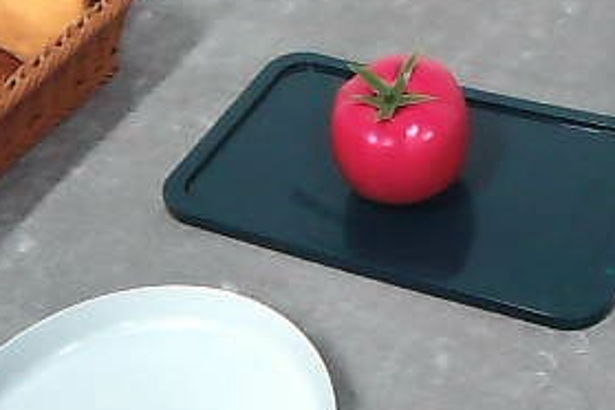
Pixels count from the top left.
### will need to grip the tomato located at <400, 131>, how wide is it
74 millimetres

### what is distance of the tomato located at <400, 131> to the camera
513 millimetres

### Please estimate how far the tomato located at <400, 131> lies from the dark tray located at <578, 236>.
111 millimetres

